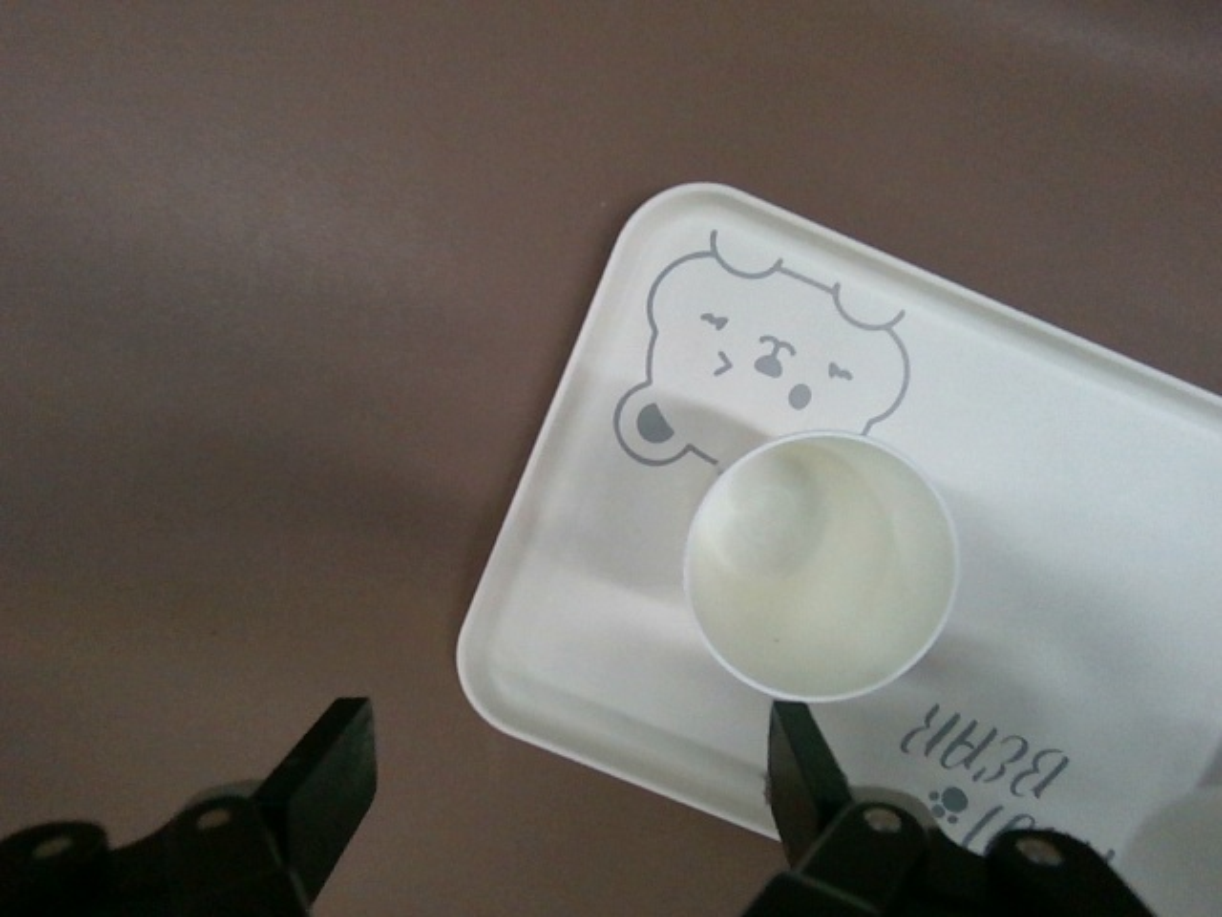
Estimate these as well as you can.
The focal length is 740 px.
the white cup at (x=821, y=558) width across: 8.6 centimetres
